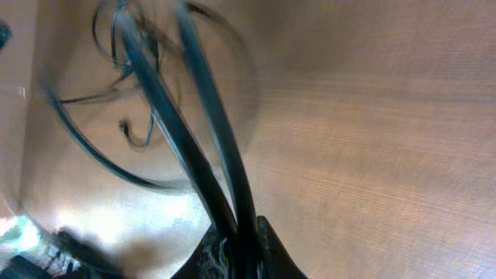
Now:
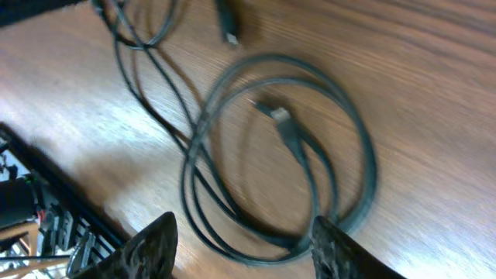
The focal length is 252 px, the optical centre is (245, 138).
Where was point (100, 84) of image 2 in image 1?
[128, 183]
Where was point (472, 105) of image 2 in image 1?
[338, 140]
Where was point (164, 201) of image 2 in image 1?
[177, 263]
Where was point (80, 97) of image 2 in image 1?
[116, 196]
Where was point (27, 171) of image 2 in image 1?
[79, 265]
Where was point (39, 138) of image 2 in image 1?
[88, 236]
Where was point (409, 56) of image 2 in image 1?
[297, 120]
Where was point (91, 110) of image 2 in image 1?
[123, 204]
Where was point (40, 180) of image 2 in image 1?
[88, 270]
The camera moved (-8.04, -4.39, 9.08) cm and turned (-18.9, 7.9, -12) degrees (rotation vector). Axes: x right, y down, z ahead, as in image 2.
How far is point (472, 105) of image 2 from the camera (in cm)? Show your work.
In image 1: (338, 140)
Lens distortion: small
Without the rotation = (338, 140) rotated by (18.9, -7.9, 12) degrees = (309, 72)
Shift in x = 309 - 472 = -163 px
Pixels from centre = 309 - 245 = 64 px
Depth = (focal length * move right - pixels from centre * move ahead) / shift = (252 * (-8.04) - 64 * 9.08) / (-163) = (-2026.08 - 581.12) / (-163) = -2607.2 / (-163) = 16.0 cm
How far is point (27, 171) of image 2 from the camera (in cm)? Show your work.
In image 1: (79, 265)
Lens distortion: small
Without the rotation = (79, 265) rotated by (18.9, -7.9, 12) degrees = (26, 141)
Shift in y = 141 - 171 = -30 px
Pixels from centre = 141 - 138 = 3 px
Depth = (focal length * move down - pixels from centre * move ahead) / shift = (252 * (-4.39) - 3 * 9.08) / (-30) = (-1106.28 - 27.24) / (-30) = -1133.52 / (-30) = 37.8 cm
